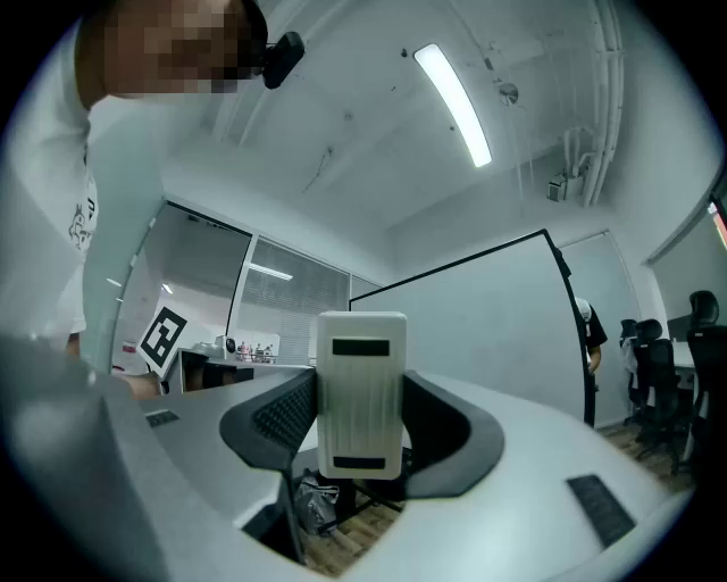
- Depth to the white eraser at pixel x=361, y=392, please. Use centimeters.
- about 8.8 centimeters
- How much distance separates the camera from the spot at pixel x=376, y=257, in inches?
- about 117.4 inches
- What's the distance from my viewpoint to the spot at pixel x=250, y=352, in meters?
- about 1.227 meters
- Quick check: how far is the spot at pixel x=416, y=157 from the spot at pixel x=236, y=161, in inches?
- about 91.3 inches
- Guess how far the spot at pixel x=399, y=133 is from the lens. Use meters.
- about 1.695 meters
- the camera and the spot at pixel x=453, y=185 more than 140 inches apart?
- no
